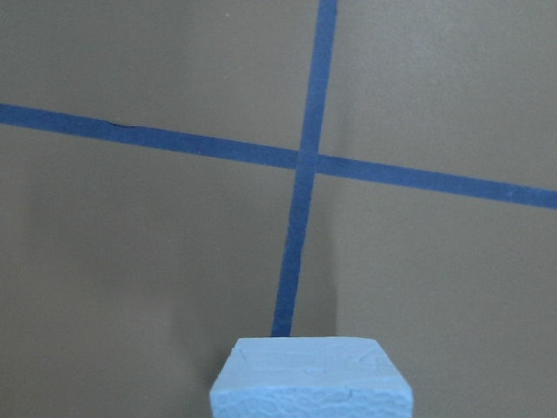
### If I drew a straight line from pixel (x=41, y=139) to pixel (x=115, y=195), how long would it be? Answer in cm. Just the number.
4.6

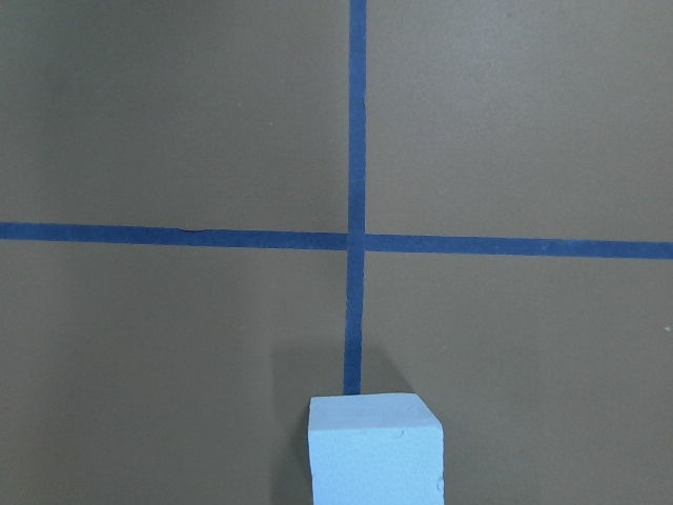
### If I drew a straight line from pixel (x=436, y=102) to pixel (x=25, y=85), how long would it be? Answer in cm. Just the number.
24.2

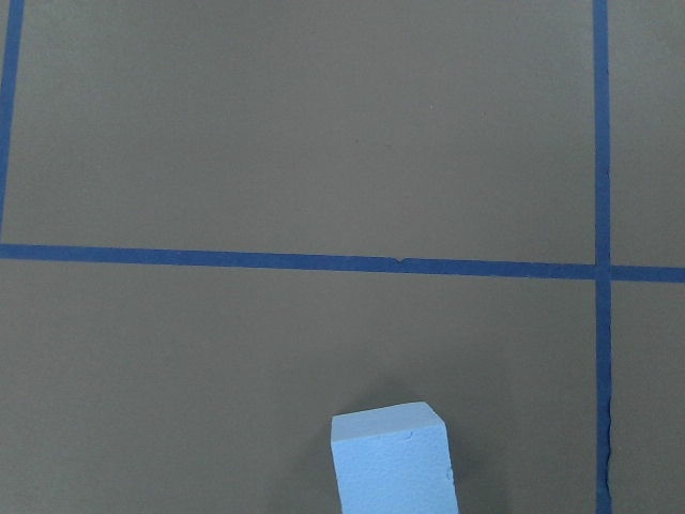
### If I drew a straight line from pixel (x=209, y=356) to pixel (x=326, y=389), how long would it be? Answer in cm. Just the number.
8.0

